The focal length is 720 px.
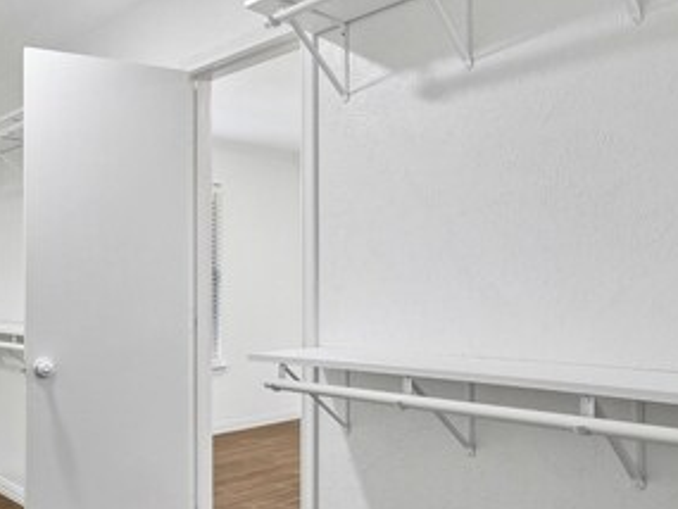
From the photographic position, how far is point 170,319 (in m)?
2.70

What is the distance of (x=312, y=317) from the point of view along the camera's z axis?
7.30 feet

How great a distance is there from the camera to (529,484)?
5.80ft

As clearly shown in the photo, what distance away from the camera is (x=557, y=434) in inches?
67.9

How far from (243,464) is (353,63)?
3.33 metres

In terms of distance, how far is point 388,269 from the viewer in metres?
2.07

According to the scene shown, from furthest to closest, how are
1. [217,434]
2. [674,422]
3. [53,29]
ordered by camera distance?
[217,434] > [53,29] > [674,422]

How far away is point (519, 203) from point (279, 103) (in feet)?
10.3

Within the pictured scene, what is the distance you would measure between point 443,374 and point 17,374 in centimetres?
284

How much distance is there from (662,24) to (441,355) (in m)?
0.89

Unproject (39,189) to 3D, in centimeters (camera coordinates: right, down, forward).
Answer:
(-105, -23, 243)

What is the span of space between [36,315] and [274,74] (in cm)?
218

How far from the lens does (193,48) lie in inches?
108

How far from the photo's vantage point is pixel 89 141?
2.53 m

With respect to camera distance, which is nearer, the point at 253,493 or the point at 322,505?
the point at 322,505

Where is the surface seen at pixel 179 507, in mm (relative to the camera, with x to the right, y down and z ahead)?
(-619, 974, 2699)

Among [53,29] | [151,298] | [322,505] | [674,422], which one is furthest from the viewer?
[53,29]

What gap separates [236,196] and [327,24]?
3847 millimetres

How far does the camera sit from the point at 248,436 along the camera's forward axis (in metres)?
5.72

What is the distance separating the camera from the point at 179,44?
9.25 ft

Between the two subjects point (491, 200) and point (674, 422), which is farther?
point (491, 200)

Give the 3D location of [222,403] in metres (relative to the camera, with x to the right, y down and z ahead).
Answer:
(-0.98, 1.22, 5.84)

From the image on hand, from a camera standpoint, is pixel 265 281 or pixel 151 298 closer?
pixel 151 298
